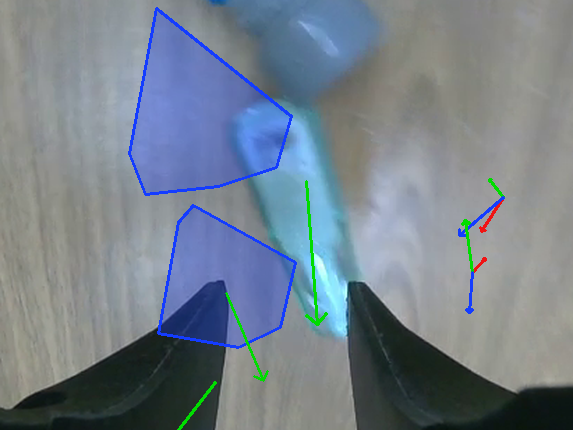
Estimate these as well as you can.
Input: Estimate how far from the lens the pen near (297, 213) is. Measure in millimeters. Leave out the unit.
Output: 169
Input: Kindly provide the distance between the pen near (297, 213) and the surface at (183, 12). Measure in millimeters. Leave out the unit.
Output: 68
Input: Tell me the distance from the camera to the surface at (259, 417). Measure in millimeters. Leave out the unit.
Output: 218
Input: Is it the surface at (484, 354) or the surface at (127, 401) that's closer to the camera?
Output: surface at (127, 401)
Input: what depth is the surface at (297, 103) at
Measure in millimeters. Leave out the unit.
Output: 158
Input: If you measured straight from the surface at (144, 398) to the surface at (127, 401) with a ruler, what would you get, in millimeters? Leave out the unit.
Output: 3
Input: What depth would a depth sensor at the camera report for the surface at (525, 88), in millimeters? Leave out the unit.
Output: 167
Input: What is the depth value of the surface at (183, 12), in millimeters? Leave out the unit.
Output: 160
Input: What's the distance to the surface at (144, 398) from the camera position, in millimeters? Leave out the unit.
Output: 75
